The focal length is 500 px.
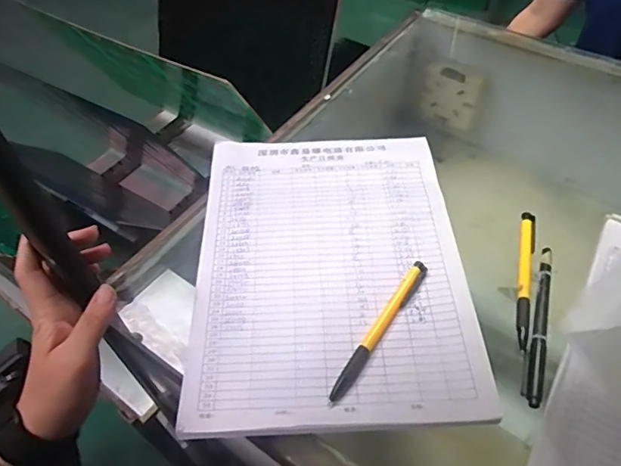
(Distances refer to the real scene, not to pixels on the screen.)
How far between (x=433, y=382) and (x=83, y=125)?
74.8cm

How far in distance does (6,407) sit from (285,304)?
21.6cm

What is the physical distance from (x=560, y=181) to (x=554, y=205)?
57 millimetres

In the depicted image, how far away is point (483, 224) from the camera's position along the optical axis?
2.296 ft

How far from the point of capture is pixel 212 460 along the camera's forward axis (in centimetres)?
91.3

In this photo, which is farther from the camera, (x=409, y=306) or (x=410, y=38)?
(x=410, y=38)

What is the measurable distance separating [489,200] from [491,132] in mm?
107

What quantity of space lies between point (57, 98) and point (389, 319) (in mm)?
630

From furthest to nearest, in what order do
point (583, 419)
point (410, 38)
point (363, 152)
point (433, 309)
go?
point (410, 38) > point (363, 152) > point (433, 309) > point (583, 419)

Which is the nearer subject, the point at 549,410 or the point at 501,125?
the point at 549,410

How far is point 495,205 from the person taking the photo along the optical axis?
710mm

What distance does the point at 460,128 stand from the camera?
0.757 meters

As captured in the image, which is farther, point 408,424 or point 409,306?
point 409,306

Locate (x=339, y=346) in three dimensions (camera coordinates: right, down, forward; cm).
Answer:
(2.2, 8.4, 36.7)

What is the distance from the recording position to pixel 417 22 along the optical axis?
672 millimetres

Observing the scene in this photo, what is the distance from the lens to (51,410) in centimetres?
35.0

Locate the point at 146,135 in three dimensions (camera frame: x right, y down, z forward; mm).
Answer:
(-299, -177, 903)

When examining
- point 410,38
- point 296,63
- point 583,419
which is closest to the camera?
point 583,419

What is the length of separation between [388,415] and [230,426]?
106 mm

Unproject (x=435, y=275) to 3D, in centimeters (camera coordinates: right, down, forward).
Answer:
(10.1, 3.5, 40.3)

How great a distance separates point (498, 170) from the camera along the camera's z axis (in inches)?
29.35

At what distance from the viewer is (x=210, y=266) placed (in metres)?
0.414

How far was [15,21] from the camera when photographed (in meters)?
0.783
